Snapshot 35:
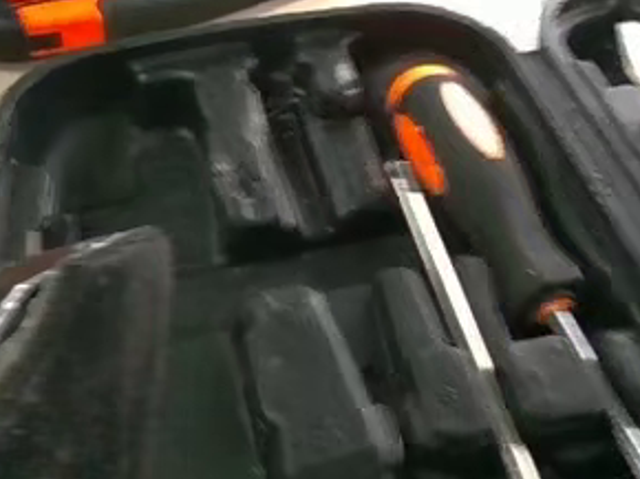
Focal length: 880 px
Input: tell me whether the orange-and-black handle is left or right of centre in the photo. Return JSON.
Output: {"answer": "right"}
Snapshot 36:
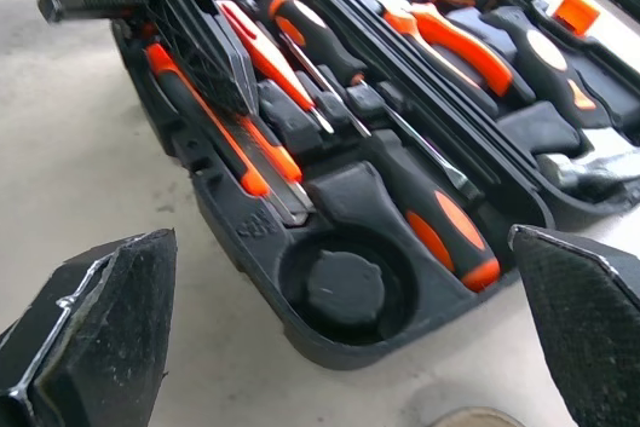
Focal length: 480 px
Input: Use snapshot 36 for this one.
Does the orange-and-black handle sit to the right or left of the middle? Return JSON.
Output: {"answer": "right"}
